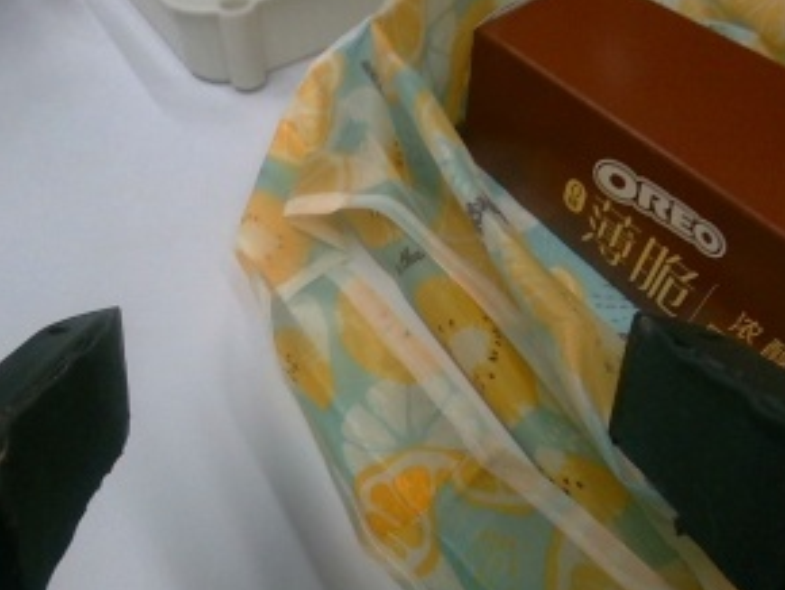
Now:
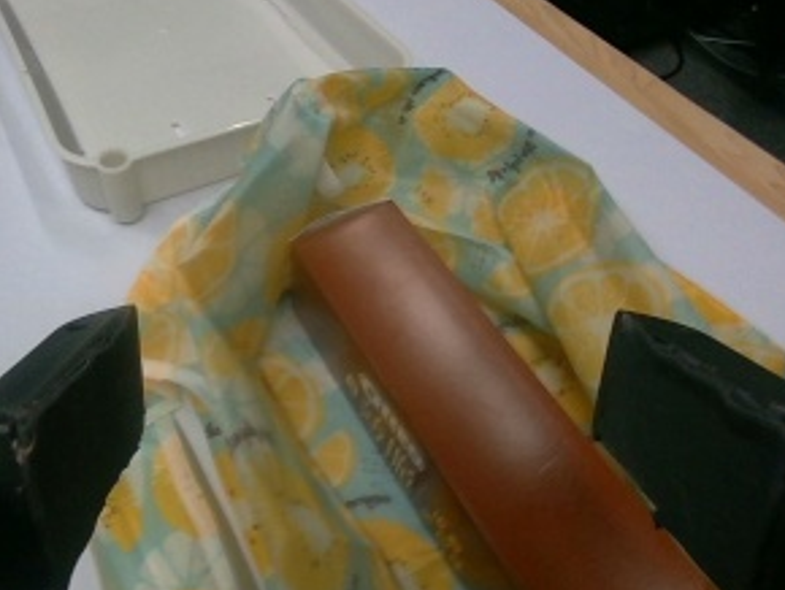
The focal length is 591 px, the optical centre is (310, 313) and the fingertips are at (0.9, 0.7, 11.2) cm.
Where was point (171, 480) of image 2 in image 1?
[364, 322]
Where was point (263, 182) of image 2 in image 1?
out of view
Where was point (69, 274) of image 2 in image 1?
[195, 146]
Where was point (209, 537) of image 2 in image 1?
[432, 375]
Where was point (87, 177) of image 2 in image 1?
[206, 31]
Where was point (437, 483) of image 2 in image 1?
[747, 258]
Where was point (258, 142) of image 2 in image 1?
out of view
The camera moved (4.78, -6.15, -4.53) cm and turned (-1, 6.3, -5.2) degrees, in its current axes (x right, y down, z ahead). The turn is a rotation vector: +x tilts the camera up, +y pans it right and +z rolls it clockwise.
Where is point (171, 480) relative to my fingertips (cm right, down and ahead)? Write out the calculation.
In image 1: (364, 322)
Lens distortion: small
Corrected for the turn = (364, 322) rotated by (1, -6.3, 5.2) degrees = (298, 314)
Shift in y = 314 − 480 = -166 px
Pixels from centre = 314 − 313 = 1 px
Depth = (focal length × move down − pixels from centre × move ahead) ÷ shift = (591 × (-6.15) − 1 × (-4.53)) ÷ (-166) = (-3634.65 − (-4.53)) ÷ (-166) = -3630.12 ÷ (-166) = 21.9 cm
Right of the camera = (x − centre x) × depth ÷ focal length = (171 − 310) × 21.9 ÷ 591 = -5.2 cm
Down from the camera = (y − centre y) × depth ÷ focal length = (480 − 313) × 21.9 ÷ 591 = 6.2 cm
From the fingertips = (right, down, depth) − fingertips = (-5.2, 6.2, 21.9) − (0.9, 0.7, 11.2) = (-6.1, 5.5, 10.7) cm
Would the fingertips close on that exact spot? no
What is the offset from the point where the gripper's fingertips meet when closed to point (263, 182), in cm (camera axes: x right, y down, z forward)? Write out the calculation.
In image 1: out of view, so can't triangulate
Depth by eye ≈ 21.5 cm
Right of the camera = (x − centre x) × depth ÷ focal length = (263 − 310) × 21.5 ÷ 591 = -1.7 cm
Down from the camera = (y − centre y) × depth ÷ focal length = (182 − 313) × 21.5 ÷ 591 = -4.8 cm
From the fingertips = (right, down, depth) − fingertips = (-1.7, -4.8, 21.5) − (0.9, 0.7, 11.2) = (-2.6, -5.5, 10.3) cm
Would the fingertips close on that exact spot? no
